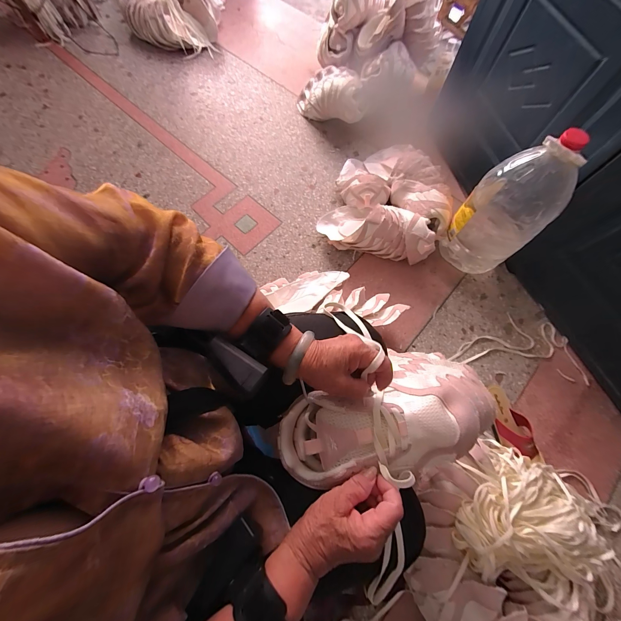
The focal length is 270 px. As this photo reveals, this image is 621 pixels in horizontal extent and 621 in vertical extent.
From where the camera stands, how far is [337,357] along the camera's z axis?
0.931 ft

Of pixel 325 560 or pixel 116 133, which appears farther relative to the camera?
pixel 116 133

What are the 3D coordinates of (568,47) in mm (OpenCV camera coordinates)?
(604, -616, 620)

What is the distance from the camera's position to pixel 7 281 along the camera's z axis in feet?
0.493

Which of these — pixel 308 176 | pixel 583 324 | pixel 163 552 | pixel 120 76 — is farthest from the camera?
pixel 120 76

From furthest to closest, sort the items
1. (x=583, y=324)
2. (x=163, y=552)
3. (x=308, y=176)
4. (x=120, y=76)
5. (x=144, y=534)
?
(x=120, y=76) → (x=308, y=176) → (x=583, y=324) → (x=163, y=552) → (x=144, y=534)

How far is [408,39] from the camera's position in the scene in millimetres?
1005

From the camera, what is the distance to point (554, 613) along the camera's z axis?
0.524 m

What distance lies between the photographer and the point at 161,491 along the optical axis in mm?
193

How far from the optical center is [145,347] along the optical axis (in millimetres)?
238

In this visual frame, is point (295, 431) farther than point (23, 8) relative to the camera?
No

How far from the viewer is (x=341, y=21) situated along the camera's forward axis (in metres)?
1.000

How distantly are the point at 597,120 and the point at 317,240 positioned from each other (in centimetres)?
72.4

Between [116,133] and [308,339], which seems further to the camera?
[116,133]

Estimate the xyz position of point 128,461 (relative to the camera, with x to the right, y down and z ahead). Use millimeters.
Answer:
(-120, 99, 175)

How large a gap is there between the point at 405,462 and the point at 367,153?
1.123m

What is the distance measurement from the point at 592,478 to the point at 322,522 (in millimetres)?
888

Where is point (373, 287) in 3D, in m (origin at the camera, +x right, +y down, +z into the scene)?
(0.211, -0.077, 0.886)

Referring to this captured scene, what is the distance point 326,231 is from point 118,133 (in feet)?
3.243

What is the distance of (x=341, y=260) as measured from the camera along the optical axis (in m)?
0.914

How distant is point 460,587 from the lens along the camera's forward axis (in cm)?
51.1

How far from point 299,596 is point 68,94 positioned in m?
1.868

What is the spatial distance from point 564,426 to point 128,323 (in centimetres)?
107.2
